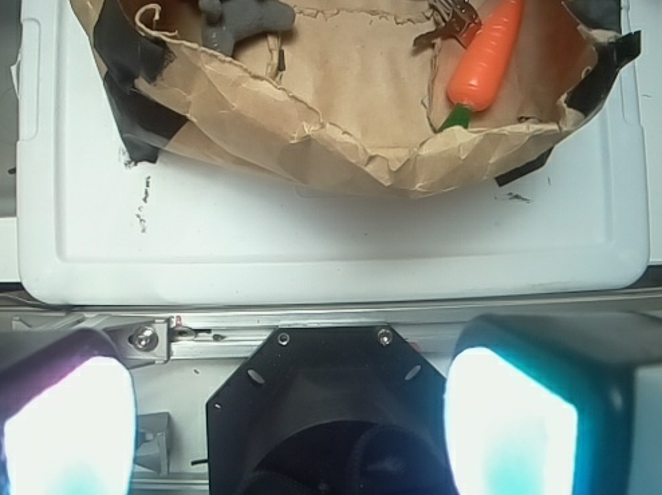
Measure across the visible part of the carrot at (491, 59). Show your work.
Real size ~ 2.7 cm
Edge pixels: (466, 50), (507, 66)
Size in pixels = sqrt((507 - 466)**2 + (66 - 50)**2) = 44 px
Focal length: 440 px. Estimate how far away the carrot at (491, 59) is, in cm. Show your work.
Depth = focal length * real size / size in pixels = 440 * 2.7 / 44 = 27.0 cm
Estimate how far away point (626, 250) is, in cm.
27.4
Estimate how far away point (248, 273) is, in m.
0.280
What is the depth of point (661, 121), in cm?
28.2
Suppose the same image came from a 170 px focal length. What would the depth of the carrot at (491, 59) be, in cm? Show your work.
Depth = focal length * real size / size in pixels = 170 * 2.7 / 44 = 10.4 cm
